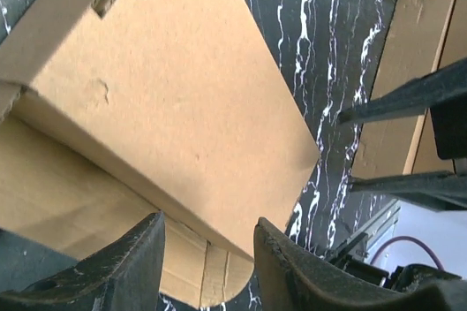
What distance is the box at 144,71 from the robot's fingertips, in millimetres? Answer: 67
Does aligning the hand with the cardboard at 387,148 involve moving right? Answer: Yes
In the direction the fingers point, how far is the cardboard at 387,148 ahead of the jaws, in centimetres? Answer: 23.1
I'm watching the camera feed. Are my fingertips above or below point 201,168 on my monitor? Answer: Below
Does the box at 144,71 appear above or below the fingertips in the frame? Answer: Above
